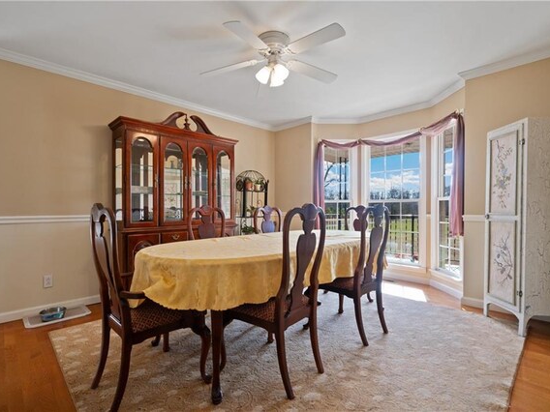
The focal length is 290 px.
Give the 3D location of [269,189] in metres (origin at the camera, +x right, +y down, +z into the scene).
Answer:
(-0.10, -0.31, 5.25)

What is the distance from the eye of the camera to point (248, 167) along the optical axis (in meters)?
4.87

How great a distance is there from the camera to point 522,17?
223 centimetres

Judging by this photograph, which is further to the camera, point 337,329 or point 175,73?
point 175,73

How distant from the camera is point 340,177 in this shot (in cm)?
489

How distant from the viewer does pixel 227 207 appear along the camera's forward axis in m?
4.05

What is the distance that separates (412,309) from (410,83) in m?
2.52

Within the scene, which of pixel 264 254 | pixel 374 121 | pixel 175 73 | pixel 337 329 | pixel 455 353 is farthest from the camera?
pixel 374 121

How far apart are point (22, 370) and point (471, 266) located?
3.98 meters

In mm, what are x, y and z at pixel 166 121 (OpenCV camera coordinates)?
(-1310, -1016, 3459)

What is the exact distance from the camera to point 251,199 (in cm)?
485

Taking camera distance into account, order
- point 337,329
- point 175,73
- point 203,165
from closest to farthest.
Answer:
point 337,329 → point 175,73 → point 203,165

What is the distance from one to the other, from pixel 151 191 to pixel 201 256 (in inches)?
75.8

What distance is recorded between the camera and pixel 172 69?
2.99 meters

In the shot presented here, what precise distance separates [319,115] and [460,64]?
2.03m

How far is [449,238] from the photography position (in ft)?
12.5

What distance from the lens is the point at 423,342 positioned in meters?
2.29

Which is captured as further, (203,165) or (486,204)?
(203,165)

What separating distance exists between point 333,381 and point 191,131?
302 cm

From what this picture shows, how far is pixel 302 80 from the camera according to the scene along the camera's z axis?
3.30 m

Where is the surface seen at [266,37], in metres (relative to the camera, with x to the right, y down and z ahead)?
(-0.07, -1.36, 2.35)

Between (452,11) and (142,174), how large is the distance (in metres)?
3.13
